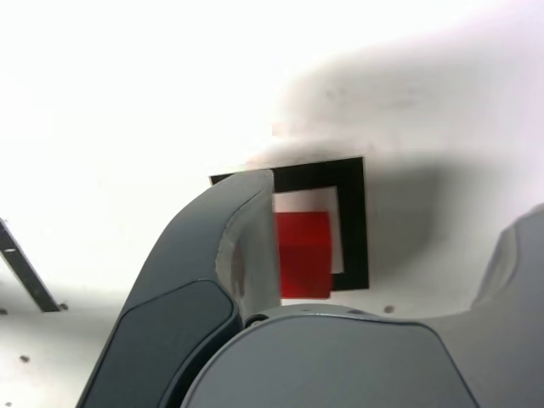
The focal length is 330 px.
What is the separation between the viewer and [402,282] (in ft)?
0.79

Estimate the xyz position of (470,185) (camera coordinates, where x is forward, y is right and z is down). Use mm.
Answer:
(201, 123, -11)

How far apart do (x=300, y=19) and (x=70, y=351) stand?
0.35 m

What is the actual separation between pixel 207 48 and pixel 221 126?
0.04 meters

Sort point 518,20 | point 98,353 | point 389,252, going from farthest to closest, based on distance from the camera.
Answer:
point 98,353 > point 389,252 > point 518,20

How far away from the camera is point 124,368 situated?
0.06 metres

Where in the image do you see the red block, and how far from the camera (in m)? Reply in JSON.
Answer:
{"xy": [303, 253], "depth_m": 0.189}

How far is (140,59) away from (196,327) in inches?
6.64

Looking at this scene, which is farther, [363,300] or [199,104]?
[363,300]

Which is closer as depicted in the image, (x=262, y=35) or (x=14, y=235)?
(x=262, y=35)

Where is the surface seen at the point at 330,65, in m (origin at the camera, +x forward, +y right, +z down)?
(0.176, 0.032, -0.074)

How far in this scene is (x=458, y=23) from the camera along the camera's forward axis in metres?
0.16

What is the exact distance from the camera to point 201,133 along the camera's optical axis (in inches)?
7.93

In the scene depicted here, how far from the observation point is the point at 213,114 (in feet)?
0.64

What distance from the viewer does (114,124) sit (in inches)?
8.02

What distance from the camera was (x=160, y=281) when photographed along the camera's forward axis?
3.01 inches

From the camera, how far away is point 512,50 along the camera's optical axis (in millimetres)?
165

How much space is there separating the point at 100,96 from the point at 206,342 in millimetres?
184
